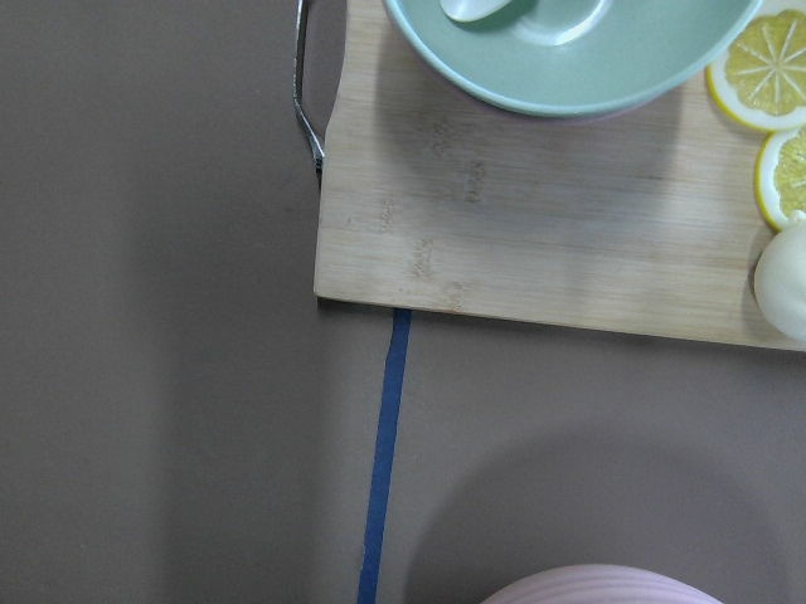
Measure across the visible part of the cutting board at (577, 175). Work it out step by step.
Physical size ≈ 19.8 cm
Edge pixels: (326, 146), (751, 195)
Size in pixels = sqrt((751 - 326)^2 + (195 - 146)^2) = 428 px
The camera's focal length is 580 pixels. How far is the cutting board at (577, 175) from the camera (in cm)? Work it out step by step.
Depth = focal length * physical size / size in pixels = 580 * 19.8 / 428 = 26.8 cm
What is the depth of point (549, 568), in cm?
30.8
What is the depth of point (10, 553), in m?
0.320
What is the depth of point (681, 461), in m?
0.298
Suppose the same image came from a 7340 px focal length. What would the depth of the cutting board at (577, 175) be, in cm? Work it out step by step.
Depth = focal length * physical size / size in pixels = 7340 * 19.8 / 428 = 339.6 cm
